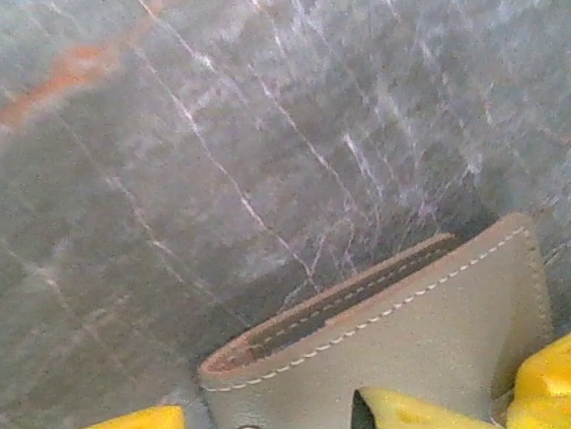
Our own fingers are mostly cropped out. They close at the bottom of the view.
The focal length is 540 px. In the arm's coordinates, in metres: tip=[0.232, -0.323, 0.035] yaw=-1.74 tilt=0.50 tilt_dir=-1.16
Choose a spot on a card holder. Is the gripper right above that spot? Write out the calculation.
Card holder: at (418, 326)
Spot straight below the gripper: (248, 392)
Error right in the picture: about 0.036 m
Error up in the picture: about 0.007 m
Picture right, in the arm's axes = (cos(yaw), sin(yaw)) = (cos(-1.74), sin(-1.74)) = (-0.168, -0.986)
Picture up, in the arm's axes = (-sin(yaw), cos(yaw)) = (0.986, -0.168)
Move = error right * picture right + error up * picture up = 0.036 * (-0.168, -0.986) + 0.007 * (0.986, -0.168) = (0.001, -0.037) m
Goal = tip + move = (0.232, -0.323) + (0.001, -0.037) = (0.233, -0.360) m
Distance to move = sqrt(0.001^2 + (-0.037)^2) = 0.037 m
Lined up (within 0.02 m)? 0.037 >= 0.02, so no
